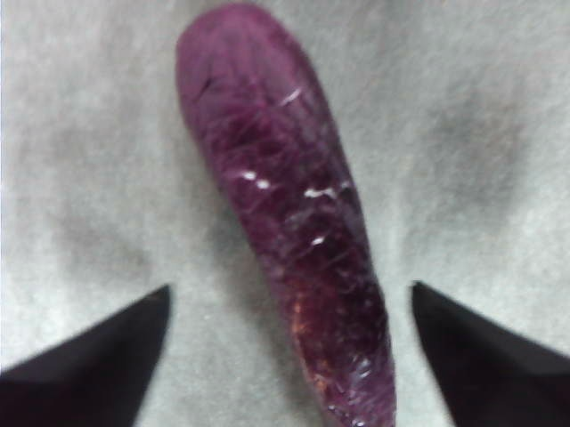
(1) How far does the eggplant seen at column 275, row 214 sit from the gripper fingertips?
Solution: About 3.8 centimeters straight-line.
